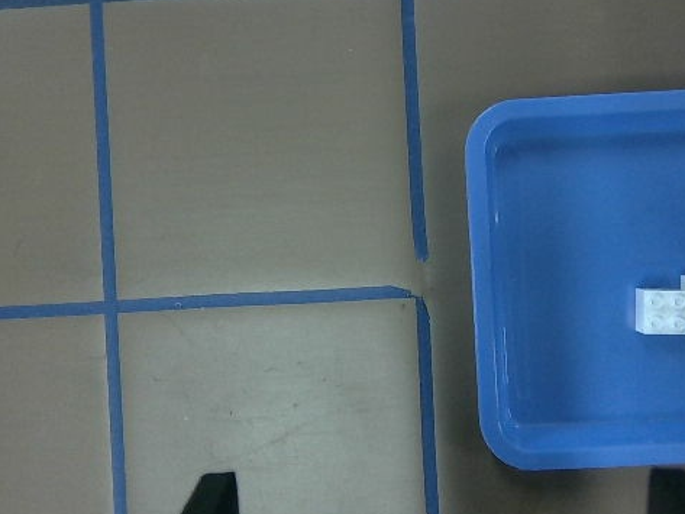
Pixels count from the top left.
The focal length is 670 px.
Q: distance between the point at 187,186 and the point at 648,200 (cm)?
Roughly 35.4 cm in a straight line.
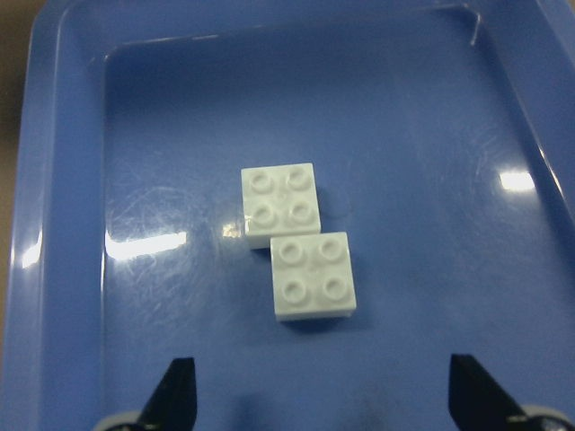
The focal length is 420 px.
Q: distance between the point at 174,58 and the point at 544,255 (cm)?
Roughly 21.5 cm in a straight line.
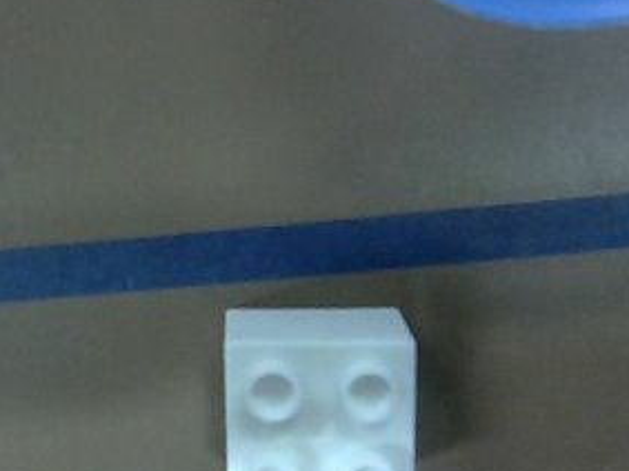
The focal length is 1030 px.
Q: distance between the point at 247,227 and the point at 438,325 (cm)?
Roughly 4.0 cm in a straight line.
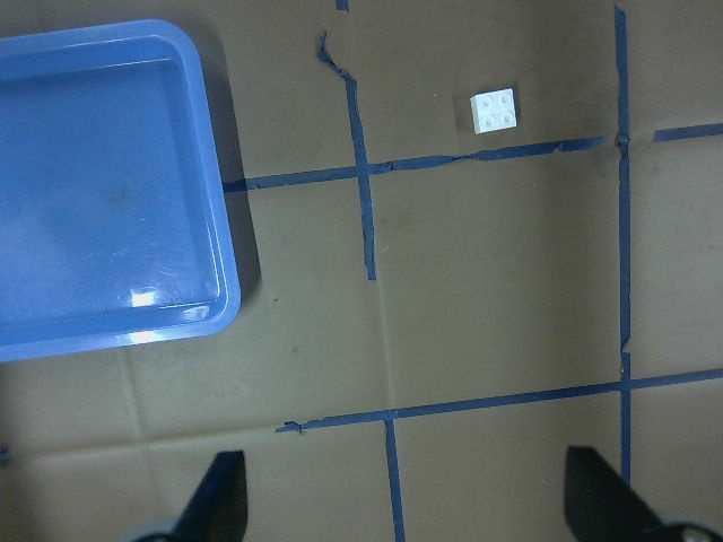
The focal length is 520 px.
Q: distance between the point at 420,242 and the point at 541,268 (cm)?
Roughly 11.9 cm in a straight line.
